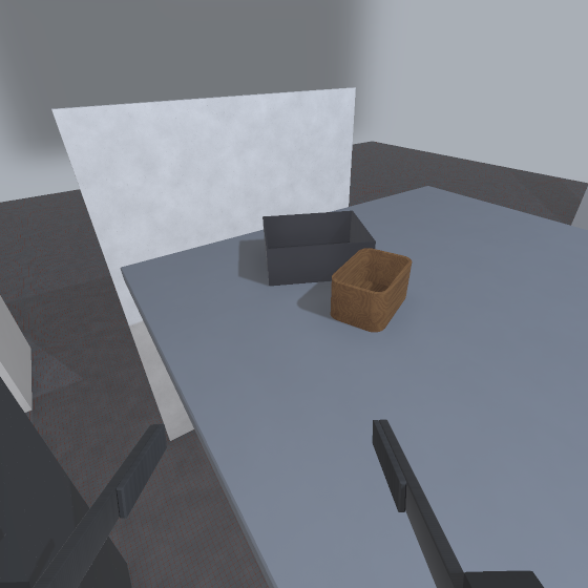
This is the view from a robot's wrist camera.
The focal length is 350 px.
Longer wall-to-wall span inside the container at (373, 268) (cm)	10.3
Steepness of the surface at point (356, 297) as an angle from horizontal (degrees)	90
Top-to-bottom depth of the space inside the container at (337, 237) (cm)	5.9
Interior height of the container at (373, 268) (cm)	5.2
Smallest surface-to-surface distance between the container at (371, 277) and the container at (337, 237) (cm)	1.0
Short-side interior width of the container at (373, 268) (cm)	6.7
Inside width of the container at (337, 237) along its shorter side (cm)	12.9
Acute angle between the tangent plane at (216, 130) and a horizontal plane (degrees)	90
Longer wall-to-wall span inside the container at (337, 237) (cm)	15.7
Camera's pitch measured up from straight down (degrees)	57
